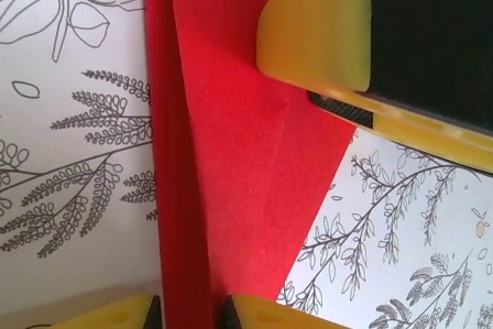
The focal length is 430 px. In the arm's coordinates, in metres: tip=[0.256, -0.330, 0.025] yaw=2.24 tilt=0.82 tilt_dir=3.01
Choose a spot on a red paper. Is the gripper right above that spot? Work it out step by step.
Red paper: at (267, 150)
Where the gripper would land: (169, 304)
Offset right in the image ≈ 0.030 m
Offset up in the image ≈ 0.038 m
Image right, in the arm's axes = (cos(yaw), sin(yaw)) = (cos(2.24), sin(2.24)) = (-0.620, 0.784)
Image up, in the arm's axes = (-sin(yaw), cos(yaw)) = (-0.784, -0.620)
Move = offset right · image right + offset up · image up = 0.030 · (-0.620, 0.784) + 0.038 · (-0.784, -0.620) = (-0.048, 0.000) m
New position = tip + move = (0.256, -0.330) + (-0.048, 0.000) = (0.208, -0.330) m
Distance to move = √((-0.048)² + 0.000²) = 0.048 m
Lined up (within 0.02 m)? 0.048 ≥ 0.02, so no
